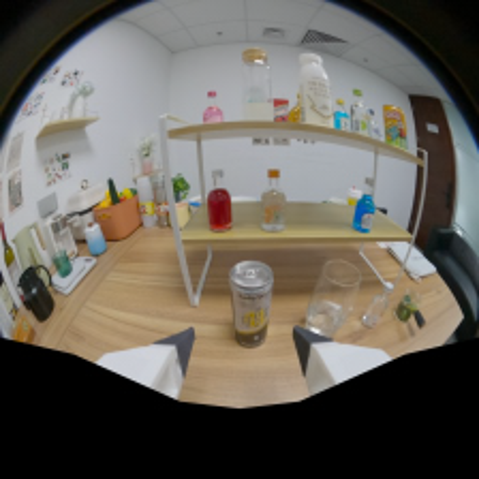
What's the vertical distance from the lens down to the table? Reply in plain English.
The camera is 29.0cm above the table.
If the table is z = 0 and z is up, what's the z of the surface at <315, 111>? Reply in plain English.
The surface at <315, 111> is 35.3cm above the table.
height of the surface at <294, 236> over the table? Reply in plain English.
The surface at <294, 236> is 15.9cm above the table.
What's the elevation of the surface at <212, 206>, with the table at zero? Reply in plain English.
Relative to the table, the height of the surface at <212, 206> is 20.3cm.
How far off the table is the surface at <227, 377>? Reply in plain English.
The surface at <227, 377> is 0.0cm above the table.
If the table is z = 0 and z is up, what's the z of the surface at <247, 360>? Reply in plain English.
Measured up from the table, the surface at <247, 360> is at 0.0cm.
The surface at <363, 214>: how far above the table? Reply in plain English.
Relative to the table, the height of the surface at <363, 214> is 19.4cm.
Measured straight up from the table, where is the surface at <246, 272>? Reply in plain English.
Relative to the table, the height of the surface at <246, 272> is 14.4cm.
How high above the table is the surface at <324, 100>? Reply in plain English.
The surface at <324, 100> is 37.5cm above the table.
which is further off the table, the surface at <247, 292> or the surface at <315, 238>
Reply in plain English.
Of the surface at <247, 292> and the surface at <315, 238>, the surface at <315, 238> is higher.
